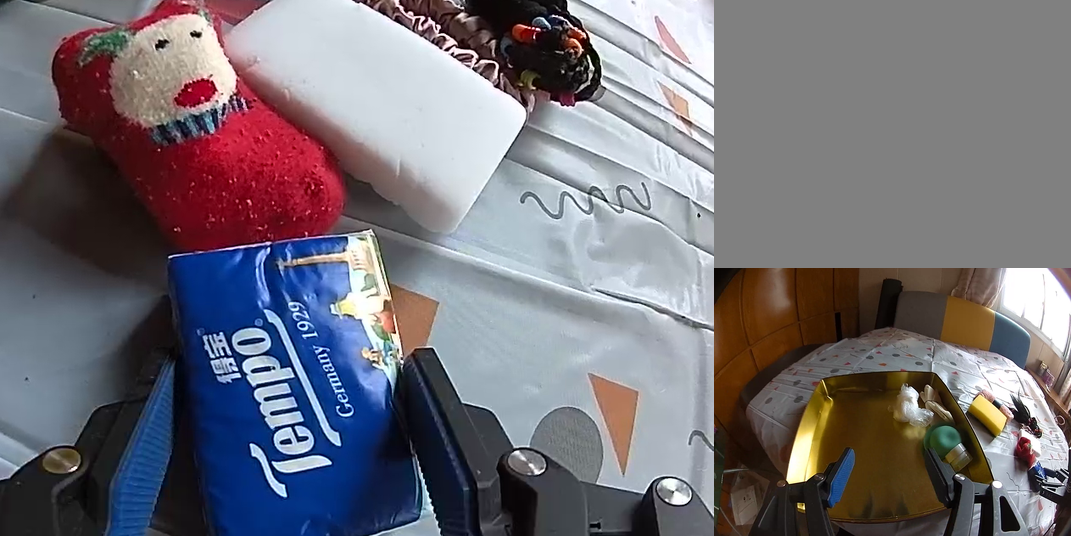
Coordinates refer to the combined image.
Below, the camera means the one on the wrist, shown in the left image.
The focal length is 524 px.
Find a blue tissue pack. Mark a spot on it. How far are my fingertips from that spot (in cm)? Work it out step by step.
Where the fingertips would meet: at (294, 368), depth ≈ 12.9 cm
Blue tissue pack: at (295, 399), depth ≈ 10.7 cm
Ahead = object depth - fingertip depth = 10.7 - 12.9 = -2.2 cm
Right of the fingertips ≈ 0.0 cm
Down from the fingertips ≈ 0.1 cm
Straight-line distance = √(ahead² + right² + down²) = √((-2.2)² + 0.0² + 0.1²) = 2.2 cm
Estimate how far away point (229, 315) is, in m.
0.113
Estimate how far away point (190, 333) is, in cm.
11.2
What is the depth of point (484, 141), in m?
0.156
